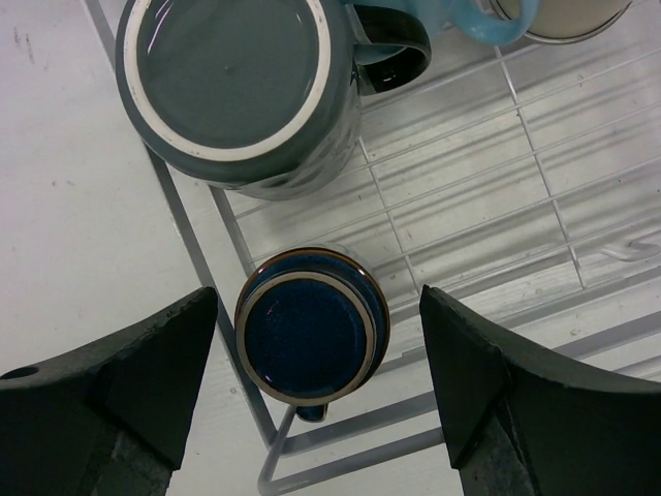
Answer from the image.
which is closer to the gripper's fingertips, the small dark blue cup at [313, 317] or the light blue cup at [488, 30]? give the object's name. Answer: small dark blue cup
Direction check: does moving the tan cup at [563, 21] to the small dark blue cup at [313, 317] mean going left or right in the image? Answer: left
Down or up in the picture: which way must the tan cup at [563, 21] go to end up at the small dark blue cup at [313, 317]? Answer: down
